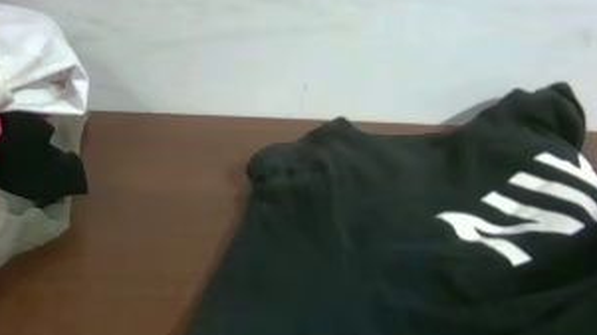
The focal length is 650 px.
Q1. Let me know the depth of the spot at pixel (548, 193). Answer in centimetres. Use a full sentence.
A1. The camera is separated from the spot at pixel (548, 193) by 51.0 cm.

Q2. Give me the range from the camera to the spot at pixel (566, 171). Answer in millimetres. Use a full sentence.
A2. The distance from the camera to the spot at pixel (566, 171) is 528 mm.

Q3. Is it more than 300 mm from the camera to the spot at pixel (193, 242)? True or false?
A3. True.

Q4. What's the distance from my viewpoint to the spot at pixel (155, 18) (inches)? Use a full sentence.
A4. The distance from the camera to the spot at pixel (155, 18) is 22.7 in.

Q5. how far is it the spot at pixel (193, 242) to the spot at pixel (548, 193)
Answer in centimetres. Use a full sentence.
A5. As the crow flies, the spot at pixel (193, 242) to the spot at pixel (548, 193) is 26.9 cm.

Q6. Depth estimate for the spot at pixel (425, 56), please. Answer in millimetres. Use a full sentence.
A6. From where the picture was taken, the spot at pixel (425, 56) is about 643 mm away.

